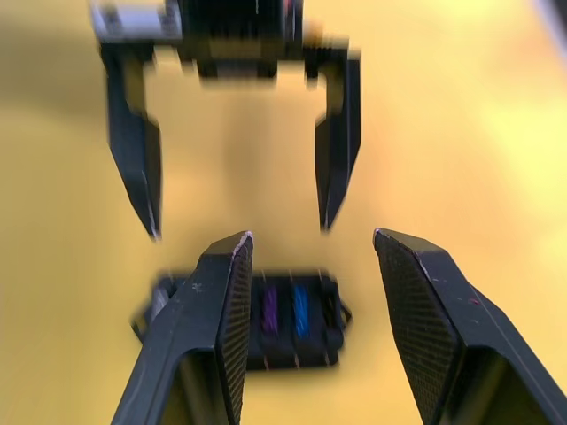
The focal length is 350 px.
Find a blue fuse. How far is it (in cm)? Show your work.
Location: (299, 292)
Edge pixels: (300, 286), (302, 337)
Size in the image = √((302 − 300)² + (337 − 286)²) = 51 px
Real size ≈ 2.4 cm
Distance = focal length × real size / size in the image = 350 × 2.4 / 51 = 16.5 cm
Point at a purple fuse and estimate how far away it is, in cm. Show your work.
Location: (270, 296)
Edge pixels: (270, 287), (270, 334)
Size in the image = 334 − 287 = 47 px
Real size ≈ 2.2 cm
Distance = focal length × real size / size in the image = 350 × 2.2 / 47 = 16.4 cm
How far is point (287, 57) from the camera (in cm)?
14.9
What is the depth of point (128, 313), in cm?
16.8
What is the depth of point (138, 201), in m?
0.141
